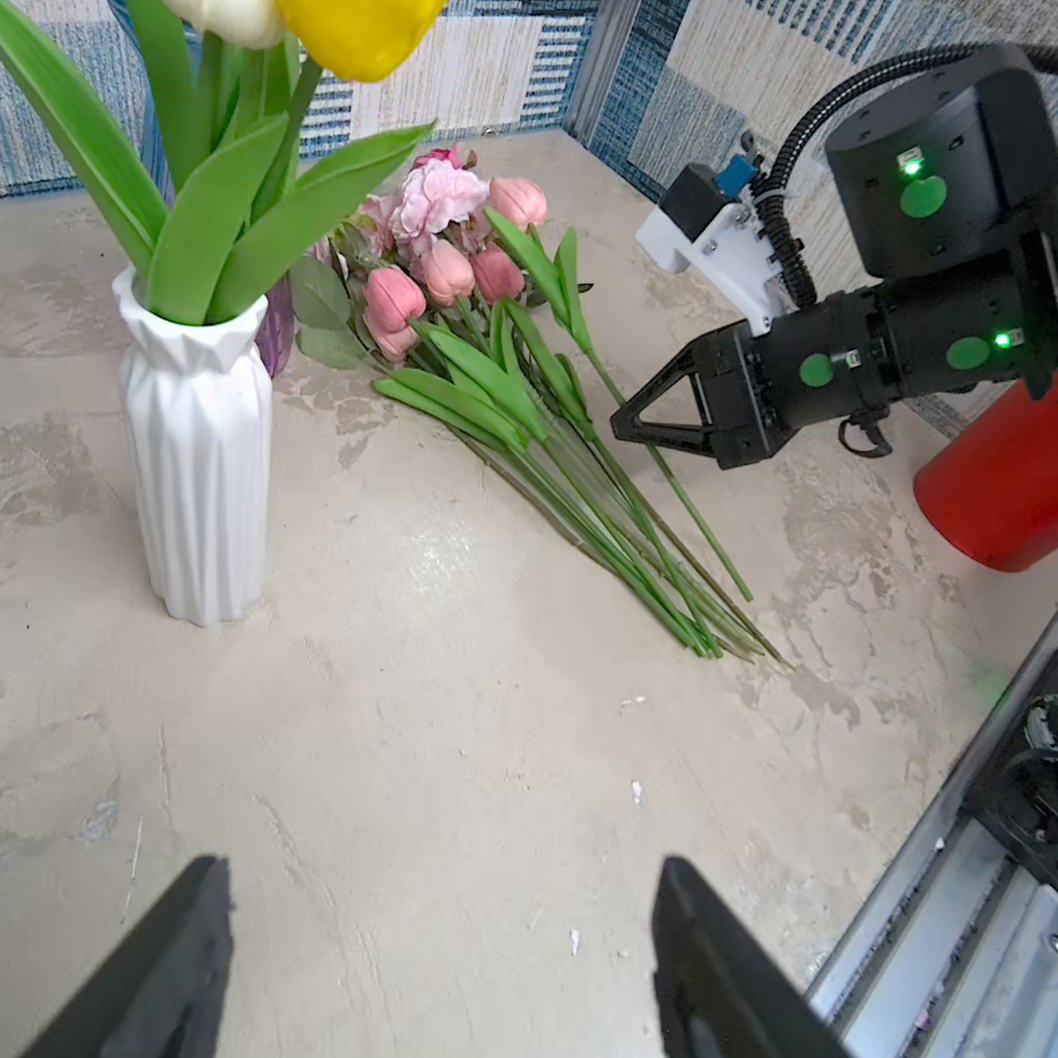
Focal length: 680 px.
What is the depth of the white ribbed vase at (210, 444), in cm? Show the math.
Actual size ≈ 5.4 cm
Edges: (132, 449), (270, 441)
Size in the image = √((270 − 132)² + (449 − 441)²) = 138 px
Depth = focal length × actual size ÷ size in the image = 680 × 5.4 ÷ 138 = 26.6 cm
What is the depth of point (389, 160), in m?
0.199
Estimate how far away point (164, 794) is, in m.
0.312
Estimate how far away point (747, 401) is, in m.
0.365
